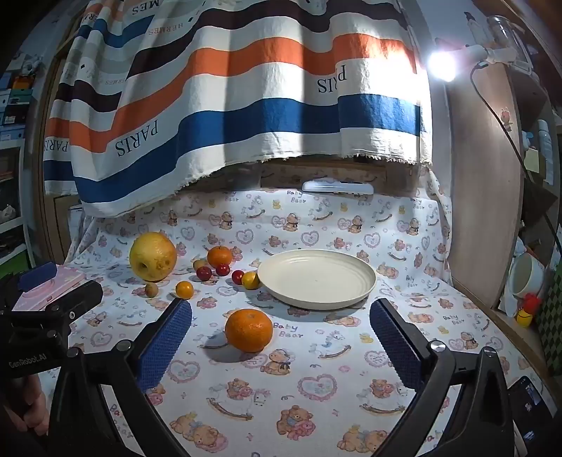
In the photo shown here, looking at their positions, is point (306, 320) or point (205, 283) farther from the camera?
point (205, 283)

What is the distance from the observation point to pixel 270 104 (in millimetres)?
319

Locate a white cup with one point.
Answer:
(525, 274)

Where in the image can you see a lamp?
(442, 65)

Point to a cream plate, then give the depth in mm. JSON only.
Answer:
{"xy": [318, 279], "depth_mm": 364}

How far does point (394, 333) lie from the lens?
7.6 cm

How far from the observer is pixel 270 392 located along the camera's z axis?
15.7cm

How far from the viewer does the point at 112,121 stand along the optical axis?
1.075 feet

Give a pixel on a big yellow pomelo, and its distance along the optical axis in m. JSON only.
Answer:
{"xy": [153, 256], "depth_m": 0.315}

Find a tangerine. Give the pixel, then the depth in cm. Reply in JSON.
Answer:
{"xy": [248, 329], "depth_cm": 19.8}

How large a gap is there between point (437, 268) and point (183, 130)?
1.951 feet

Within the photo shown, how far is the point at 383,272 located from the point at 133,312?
462 millimetres

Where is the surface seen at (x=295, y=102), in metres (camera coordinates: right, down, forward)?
(0.028, -0.248, 0.341)

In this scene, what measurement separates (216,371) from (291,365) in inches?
2.98

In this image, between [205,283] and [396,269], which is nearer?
[205,283]

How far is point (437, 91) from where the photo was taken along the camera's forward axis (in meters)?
0.325

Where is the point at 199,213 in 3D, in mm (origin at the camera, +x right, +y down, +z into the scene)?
(-172, -50, 433)

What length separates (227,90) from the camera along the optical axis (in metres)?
0.335

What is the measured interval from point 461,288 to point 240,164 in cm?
53.5

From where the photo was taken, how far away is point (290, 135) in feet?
1.151

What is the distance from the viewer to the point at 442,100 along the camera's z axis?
1.079 feet

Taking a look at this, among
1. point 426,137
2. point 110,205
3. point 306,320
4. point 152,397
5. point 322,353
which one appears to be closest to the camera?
point 152,397
